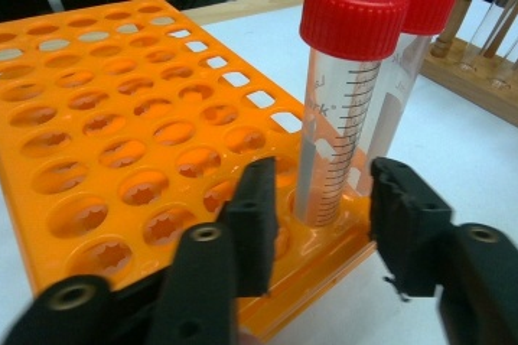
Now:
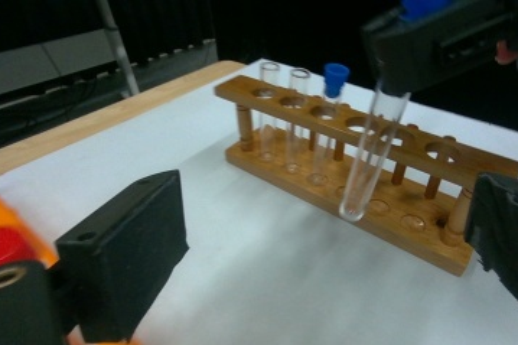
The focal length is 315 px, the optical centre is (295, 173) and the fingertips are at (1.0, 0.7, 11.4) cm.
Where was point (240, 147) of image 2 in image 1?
[431, 51]
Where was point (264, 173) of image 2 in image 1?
[461, 84]
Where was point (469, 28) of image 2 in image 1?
out of view
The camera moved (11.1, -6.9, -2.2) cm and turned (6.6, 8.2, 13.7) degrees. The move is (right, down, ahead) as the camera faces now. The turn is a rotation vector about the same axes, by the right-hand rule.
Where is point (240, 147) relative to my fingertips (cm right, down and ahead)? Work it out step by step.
Match in image 1: (431, 51)
Lens distortion: small
With the camera's turn undone = (431, 51) rotated by (-6.6, -8.2, -13.7) degrees = (351, 74)
Disparity in x = 351 - 240 = 111 px
Pixels from centre = 351 - 295 = 56 px
Depth = (focal length * move right - pixels from centre * move ahead) / disparity = (315 * 11.1 - 56 * (-2.2)) / 111 = (3496.5 - (-123.2)) / 111 = 3619.7 / 111 = 32.6 cm
Right of the camera = (x - centre x) * depth / focal length = (240 - 295) * 32.6 / 315 = -5.7 cm
Down from the camera = (y - centre y) * depth / focal length = (147 - 173) * 32.6 / 315 = -2.7 cm
From the fingertips = (right, down, depth) - fingertips = (-5.7, -2.7, 32.6) - (1.0, 0.7, 11.4) = (-6.7, -3.4, 21.2) cm
Between the fingers? no
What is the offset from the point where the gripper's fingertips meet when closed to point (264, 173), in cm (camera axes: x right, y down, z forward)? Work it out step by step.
Match in image 1: (461, 84)
Lens distortion: small
With the camera's turn undone = (461, 84) rotated by (-6.6, -8.2, -13.7) degrees = (385, 97)
Disparity in x = 385 - 264 = 121 px
Pixels from centre = 385 - 295 = 90 px
Depth = (focal length * move right - pixels from centre * move ahead) / disparity = (315 * 11.1 - 90 * (-2.2)) / 121 = (3496.5 - (-198)) / 121 = 3694.5 / 121 = 30.5 cm
Right of the camera = (x - centre x) * depth / focal length = (264 - 295) * 30.5 / 315 = -3.0 cm
Down from the camera = (y - centre y) * depth / focal length = (173 - 173) * 30.5 / 315 = 0.0 cm
From the fingertips = (right, down, depth) - fingertips = (-3.0, 0.0, 30.5) - (1.0, 0.7, 11.4) = (-4.0, -0.7, 19.1) cm
Between the fingers? no
